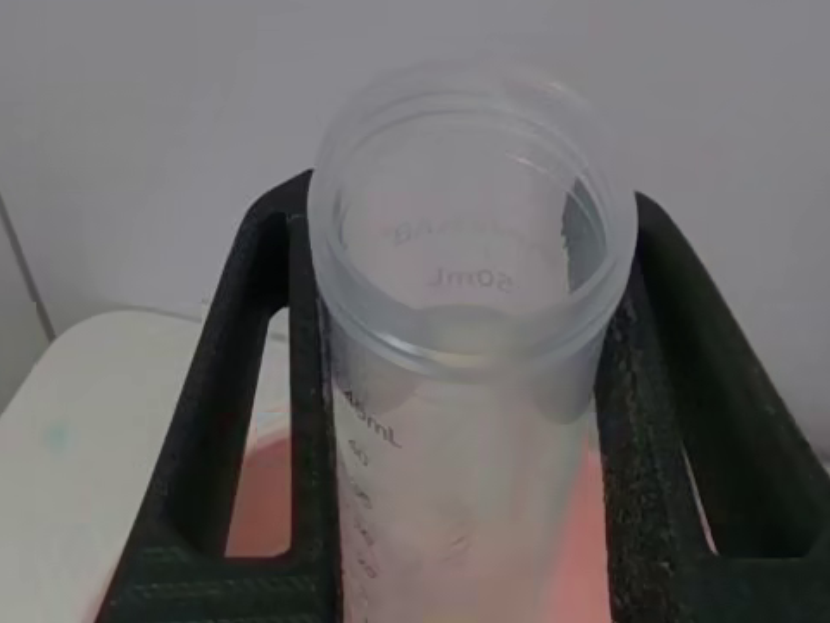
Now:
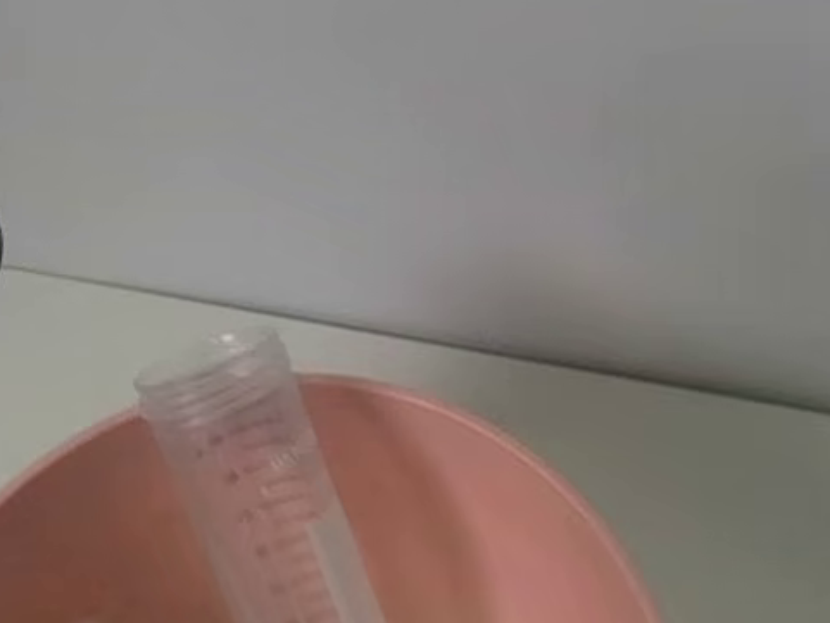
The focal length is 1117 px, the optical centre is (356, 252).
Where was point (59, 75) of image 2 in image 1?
[208, 142]
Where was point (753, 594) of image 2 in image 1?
hidden
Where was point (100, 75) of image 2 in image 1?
[244, 144]
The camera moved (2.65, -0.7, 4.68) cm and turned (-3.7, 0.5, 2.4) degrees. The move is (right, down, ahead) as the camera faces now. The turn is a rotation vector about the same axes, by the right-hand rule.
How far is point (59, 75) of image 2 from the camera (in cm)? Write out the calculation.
Same point in image 1: (208, 142)
Lens distortion: small
With the camera's turn undone = (208, 142) rotated by (3.7, -0.5, -2.4) degrees = (191, 75)
Parallax in x = 191 − 59 = 132 px
Pixels from centre = 191 − 356 = -165 px
Depth = (focal length × move right − pixels from centre × move ahead) / parallax = (1117 × 2.65 − (-165) × 4.68) / 132 = (2960.05 − (-772.2)) / 132 = 3732.25 / 132 = 28.3 cm
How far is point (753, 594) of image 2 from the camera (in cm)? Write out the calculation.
Same point in image 1: hidden, so can't triangulate
Depth ≈ 27.8 cm
